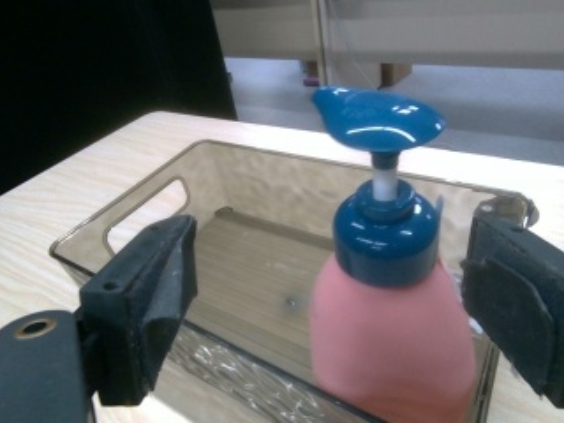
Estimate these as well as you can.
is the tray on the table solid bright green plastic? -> No, the tray is see-through with a smoky brownish tint.
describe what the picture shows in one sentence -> A pink pump bottle with a blue top stands in a see-through brownish tray on a light wood-look table, with dark gripper fingers on either side.
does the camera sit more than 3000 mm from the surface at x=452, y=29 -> no
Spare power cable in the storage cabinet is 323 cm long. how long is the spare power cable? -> 323 cm
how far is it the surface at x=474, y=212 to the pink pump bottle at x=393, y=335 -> approximately 139 mm
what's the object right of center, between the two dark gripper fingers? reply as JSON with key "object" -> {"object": "pump bottle"}
